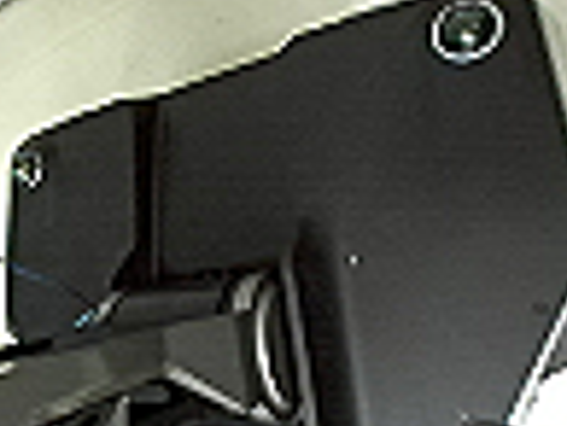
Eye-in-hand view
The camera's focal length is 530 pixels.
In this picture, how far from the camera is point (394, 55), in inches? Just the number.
19.0

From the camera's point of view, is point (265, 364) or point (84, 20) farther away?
point (84, 20)

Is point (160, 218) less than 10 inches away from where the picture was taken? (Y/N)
N

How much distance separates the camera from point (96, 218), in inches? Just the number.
24.1

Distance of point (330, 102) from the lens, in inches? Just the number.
19.6

